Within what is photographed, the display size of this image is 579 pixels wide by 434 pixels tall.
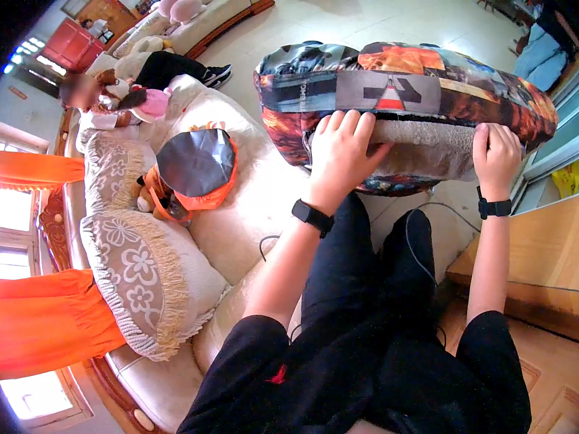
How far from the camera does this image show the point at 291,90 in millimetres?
275

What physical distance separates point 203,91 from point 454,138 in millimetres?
1278

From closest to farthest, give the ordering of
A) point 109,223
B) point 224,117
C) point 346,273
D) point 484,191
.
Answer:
point 484,191
point 346,273
point 109,223
point 224,117

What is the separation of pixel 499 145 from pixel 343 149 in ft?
0.74

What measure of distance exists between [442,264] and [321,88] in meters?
1.07

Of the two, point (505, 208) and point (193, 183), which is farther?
point (193, 183)

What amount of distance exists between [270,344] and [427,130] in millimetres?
363

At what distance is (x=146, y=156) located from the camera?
3.238 ft

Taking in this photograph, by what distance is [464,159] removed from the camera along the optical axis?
10.87 inches

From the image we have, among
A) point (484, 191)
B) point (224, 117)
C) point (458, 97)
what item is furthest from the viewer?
point (224, 117)

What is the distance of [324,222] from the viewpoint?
1.010 ft

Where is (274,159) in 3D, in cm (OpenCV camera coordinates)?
(-5.6, -21.2, 80.6)

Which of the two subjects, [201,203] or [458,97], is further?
[201,203]

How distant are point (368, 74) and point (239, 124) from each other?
2.561 ft

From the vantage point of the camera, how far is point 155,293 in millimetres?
577

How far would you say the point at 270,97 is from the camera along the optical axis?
11.46 inches

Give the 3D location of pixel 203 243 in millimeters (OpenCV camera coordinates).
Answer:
(-373, 109, 916)

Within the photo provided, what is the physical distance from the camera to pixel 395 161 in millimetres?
331

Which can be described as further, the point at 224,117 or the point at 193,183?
the point at 224,117

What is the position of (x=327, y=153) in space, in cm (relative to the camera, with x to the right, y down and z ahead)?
(4.9, -8.4, 28.1)

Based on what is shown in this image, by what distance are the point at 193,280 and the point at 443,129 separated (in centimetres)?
78.6

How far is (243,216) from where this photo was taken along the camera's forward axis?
846 millimetres

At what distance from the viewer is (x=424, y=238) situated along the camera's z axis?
0.54 metres
